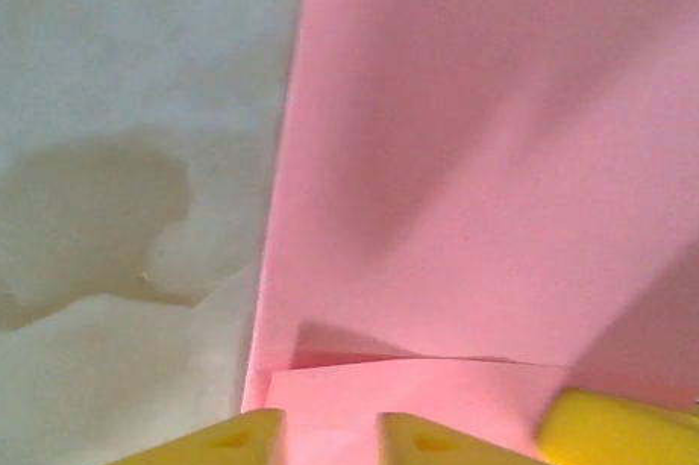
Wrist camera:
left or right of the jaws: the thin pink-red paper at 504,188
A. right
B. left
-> A.
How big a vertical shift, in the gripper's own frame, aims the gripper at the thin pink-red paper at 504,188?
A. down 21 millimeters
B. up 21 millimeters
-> B.
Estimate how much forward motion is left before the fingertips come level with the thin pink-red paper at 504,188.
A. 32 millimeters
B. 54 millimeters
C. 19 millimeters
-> B.
